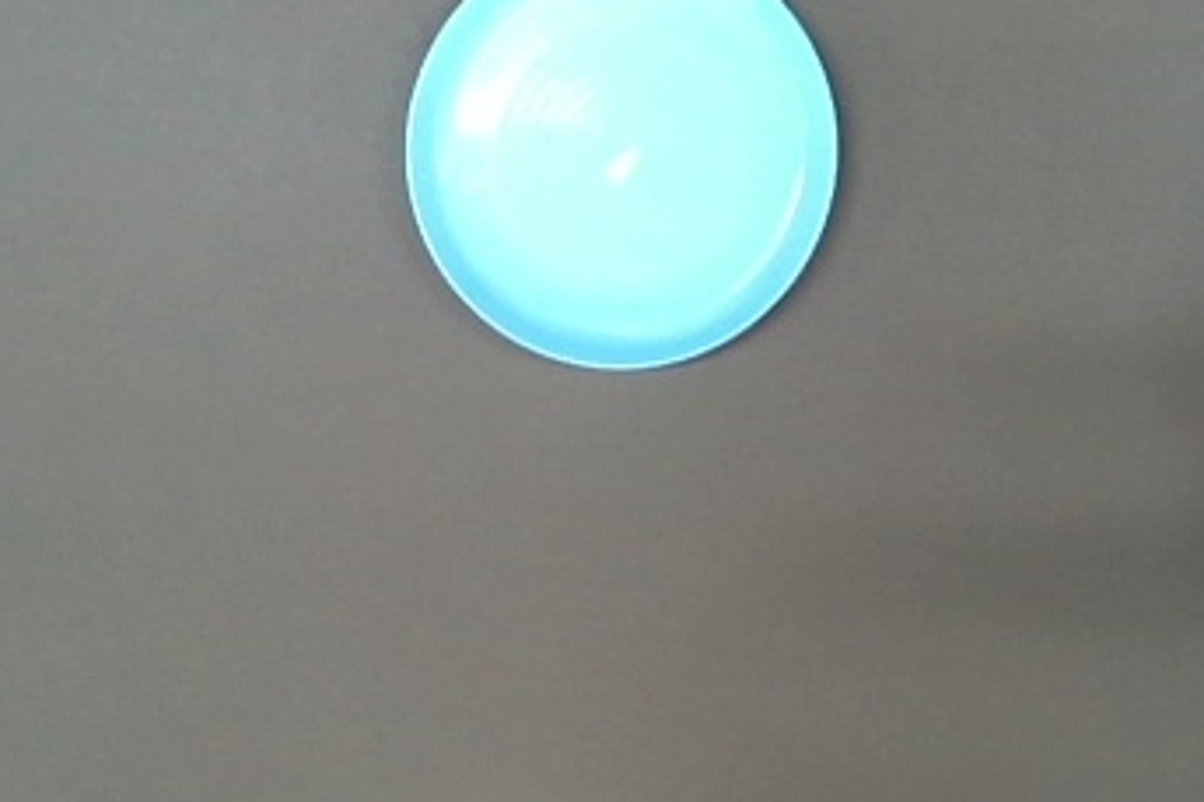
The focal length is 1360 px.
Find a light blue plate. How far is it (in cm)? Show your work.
Pixel: (621, 117)
Edge pixels: (407, 148), (834, 148)
Apparent size = 834 - 407 = 427 px
Physical size ≈ 18.4 cm
Distance = focal length · physical size / apparent size = 1360 · 18.4 / 427 = 58.6 cm
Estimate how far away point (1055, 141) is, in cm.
58.1
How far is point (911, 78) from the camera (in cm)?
58.3
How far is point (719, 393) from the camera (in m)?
0.608
